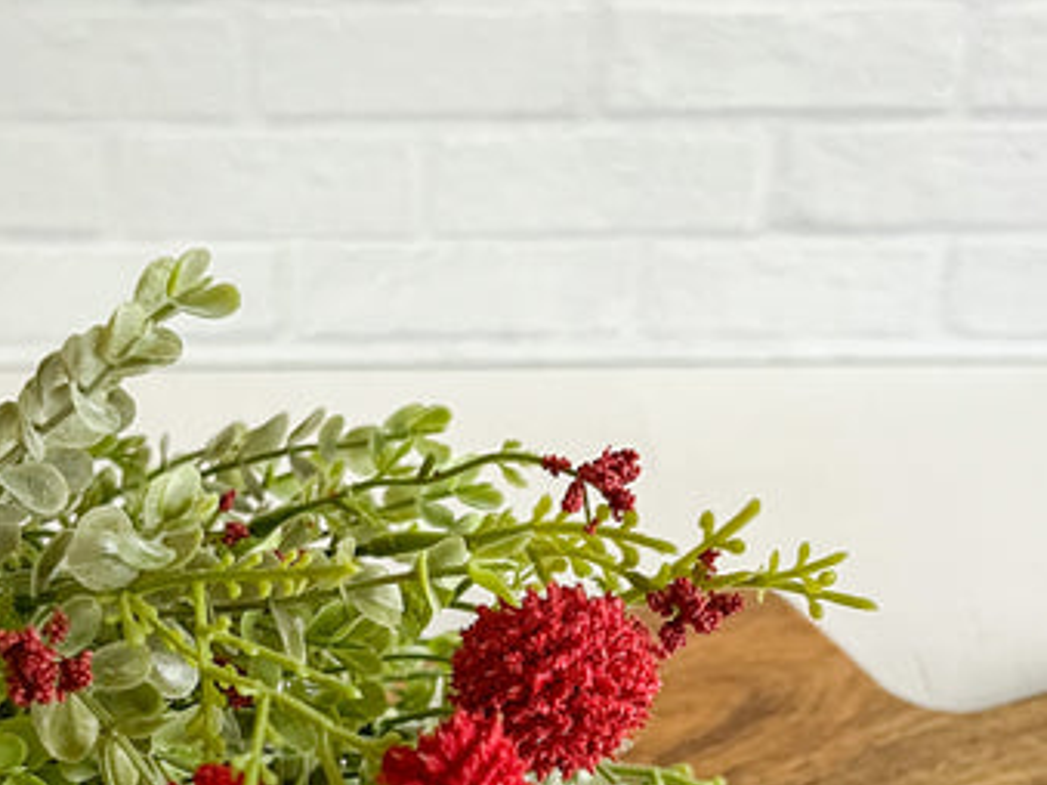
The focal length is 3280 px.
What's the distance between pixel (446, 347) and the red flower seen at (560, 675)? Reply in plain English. I get 0.641m.
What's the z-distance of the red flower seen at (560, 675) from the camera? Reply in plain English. About 0.616m.
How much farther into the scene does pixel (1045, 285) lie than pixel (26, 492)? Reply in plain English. Pixel (1045, 285) sits 0.540m further back.
